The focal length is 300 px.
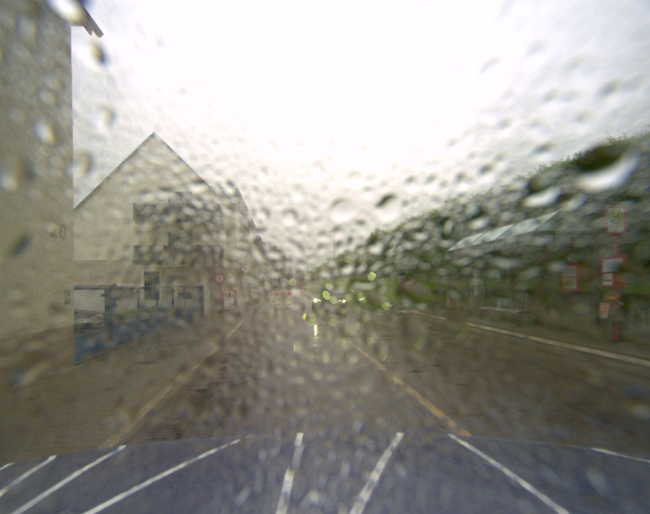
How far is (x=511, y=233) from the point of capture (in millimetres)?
9234

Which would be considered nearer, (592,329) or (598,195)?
(592,329)

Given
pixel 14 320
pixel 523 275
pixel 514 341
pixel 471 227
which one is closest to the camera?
pixel 14 320

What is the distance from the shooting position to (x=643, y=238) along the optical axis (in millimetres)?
8825

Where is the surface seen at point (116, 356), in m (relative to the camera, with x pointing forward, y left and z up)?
(6.42, 4.96, -2.34)

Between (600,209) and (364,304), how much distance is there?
13395 mm

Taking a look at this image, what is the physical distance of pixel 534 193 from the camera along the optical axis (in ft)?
41.0

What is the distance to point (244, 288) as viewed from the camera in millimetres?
22629

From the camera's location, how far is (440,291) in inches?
612

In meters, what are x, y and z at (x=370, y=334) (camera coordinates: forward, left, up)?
(9.45, -1.42, -2.50)

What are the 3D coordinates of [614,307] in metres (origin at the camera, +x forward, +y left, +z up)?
(6.90, -6.22, -1.15)

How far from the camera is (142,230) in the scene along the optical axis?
810 inches

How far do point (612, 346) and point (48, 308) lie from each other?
37.8 feet

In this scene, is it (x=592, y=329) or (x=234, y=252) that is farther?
(x=234, y=252)

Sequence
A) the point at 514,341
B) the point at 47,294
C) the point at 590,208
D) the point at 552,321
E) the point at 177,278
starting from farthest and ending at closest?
the point at 177,278 > the point at 590,208 > the point at 552,321 > the point at 514,341 > the point at 47,294

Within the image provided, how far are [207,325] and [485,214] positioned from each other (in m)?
13.3

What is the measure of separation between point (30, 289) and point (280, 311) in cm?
1261

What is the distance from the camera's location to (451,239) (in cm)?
1676

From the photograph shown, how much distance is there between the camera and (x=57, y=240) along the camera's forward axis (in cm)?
485

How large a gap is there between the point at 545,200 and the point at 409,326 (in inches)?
259

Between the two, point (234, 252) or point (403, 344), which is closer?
point (403, 344)

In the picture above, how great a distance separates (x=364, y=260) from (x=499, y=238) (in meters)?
24.7

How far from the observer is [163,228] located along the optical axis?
20798 mm
